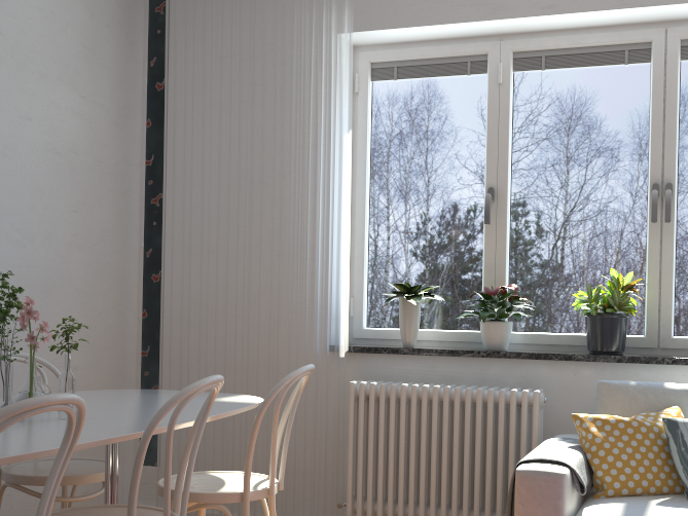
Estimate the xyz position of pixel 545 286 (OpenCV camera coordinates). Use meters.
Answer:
(0.96, 0.13, 4.31)

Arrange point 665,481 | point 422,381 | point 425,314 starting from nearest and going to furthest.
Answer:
point 665,481
point 422,381
point 425,314

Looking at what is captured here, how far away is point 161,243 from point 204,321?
1.69 feet

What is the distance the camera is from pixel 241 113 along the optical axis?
15.0 ft

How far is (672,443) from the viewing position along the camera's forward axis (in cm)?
321

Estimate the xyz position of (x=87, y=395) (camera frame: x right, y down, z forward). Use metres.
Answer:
(-0.93, 0.50, 3.31)

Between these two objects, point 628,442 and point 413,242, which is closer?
point 628,442

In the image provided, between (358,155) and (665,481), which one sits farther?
(358,155)

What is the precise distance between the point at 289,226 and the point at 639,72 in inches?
70.4

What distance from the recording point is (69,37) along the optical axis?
4.34 metres

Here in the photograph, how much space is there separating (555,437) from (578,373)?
0.40 meters

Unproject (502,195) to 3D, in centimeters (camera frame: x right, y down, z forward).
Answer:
(76, -30, 437)

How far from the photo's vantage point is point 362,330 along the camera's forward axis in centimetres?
459

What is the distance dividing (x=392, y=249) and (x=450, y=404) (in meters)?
0.94

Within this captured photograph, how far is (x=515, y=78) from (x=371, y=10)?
0.76m

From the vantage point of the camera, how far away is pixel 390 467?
4.03 meters

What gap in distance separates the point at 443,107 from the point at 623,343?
57.6 inches

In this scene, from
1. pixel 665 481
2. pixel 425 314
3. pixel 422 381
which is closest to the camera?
pixel 665 481

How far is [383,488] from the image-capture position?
4049 mm

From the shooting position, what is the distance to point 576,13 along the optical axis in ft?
13.5

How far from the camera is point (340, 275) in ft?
14.2

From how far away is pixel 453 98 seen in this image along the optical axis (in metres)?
4.54
